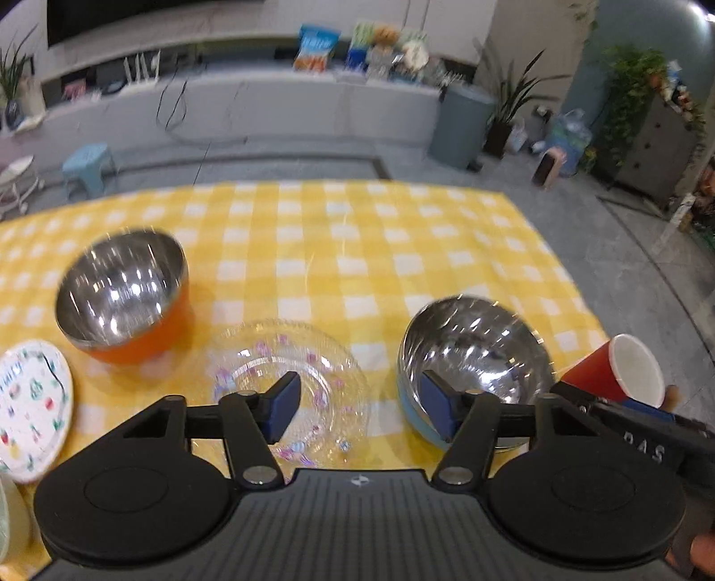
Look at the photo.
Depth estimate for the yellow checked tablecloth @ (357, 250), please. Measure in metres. 0.400 metres
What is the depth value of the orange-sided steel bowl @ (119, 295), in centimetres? 26.0 centimetres
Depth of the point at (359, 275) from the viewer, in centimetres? 37.5 centimetres
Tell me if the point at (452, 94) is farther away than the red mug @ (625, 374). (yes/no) yes
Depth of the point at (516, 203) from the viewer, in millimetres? 1409 millimetres
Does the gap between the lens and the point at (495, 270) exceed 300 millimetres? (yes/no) yes
